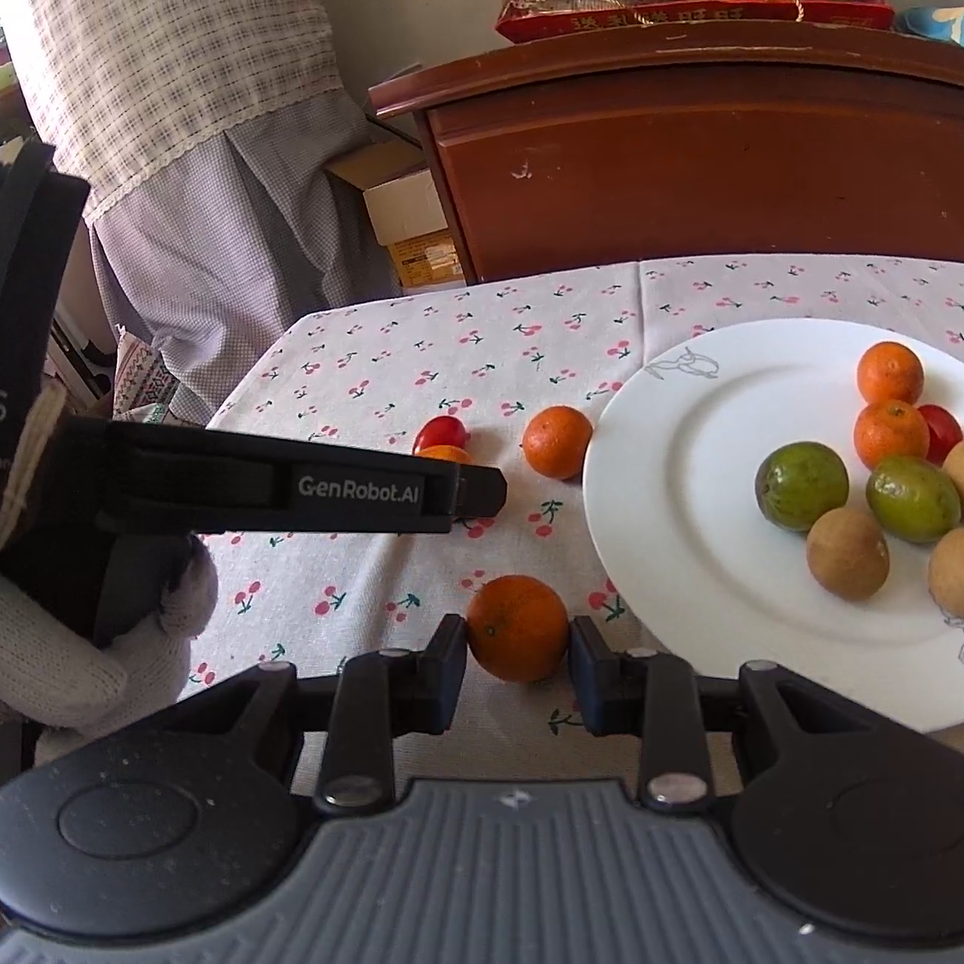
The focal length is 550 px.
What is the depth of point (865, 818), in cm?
4.5
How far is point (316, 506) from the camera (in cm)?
10.8
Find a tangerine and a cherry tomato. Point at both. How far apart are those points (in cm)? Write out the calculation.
Tangerine: at (519, 627), depth ≈ 13.1 cm
Cherry tomato: at (445, 430), depth ≈ 24.0 cm
Difference across the image ≈ 6.9 cm
Depth difference = 24.0 − 13.1 = 10.9 cm
Total distance = √(difference across the image² + depth difference²) = √(6.9² + 10.9²) = 12.9 cm
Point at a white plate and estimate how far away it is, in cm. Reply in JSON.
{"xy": [721, 583], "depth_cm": 16.2}
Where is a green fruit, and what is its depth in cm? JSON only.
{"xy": [803, 480], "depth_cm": 15.6}
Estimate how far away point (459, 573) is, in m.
0.203
